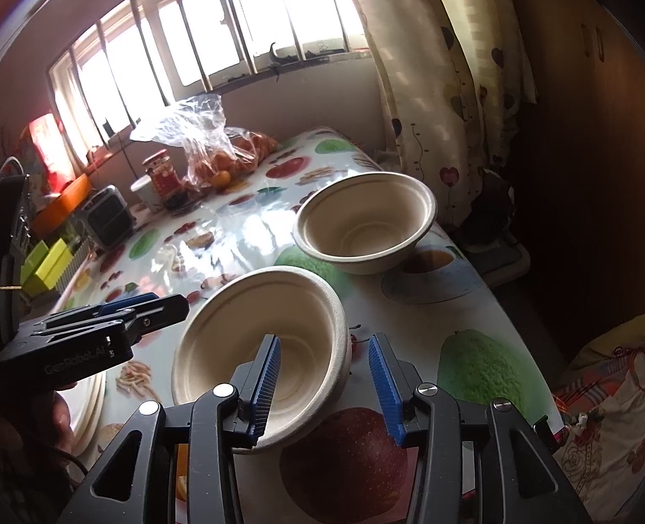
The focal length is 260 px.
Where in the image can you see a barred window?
[223, 44]

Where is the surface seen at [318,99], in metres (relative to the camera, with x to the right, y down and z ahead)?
(-0.013, -0.467, 0.637)

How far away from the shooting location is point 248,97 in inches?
23.58

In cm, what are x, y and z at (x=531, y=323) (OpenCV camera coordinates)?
(80.1, 22.2, 72.3)

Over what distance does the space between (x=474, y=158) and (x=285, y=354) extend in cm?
55.8

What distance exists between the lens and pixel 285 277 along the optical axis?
0.185 meters

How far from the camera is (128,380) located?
7.97 inches

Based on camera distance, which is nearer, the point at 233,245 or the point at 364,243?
the point at 364,243

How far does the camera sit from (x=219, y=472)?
4.2 cm

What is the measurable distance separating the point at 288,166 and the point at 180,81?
54.7 cm

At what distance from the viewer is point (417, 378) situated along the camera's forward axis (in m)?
0.082

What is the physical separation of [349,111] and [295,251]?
58.7 centimetres

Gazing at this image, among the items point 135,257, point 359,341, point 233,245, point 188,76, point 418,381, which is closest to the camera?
point 418,381

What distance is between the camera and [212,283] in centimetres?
28.6

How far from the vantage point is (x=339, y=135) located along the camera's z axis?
57.0cm

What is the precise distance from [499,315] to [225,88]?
801mm

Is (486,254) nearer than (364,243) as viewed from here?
No

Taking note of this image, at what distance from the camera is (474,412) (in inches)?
2.54
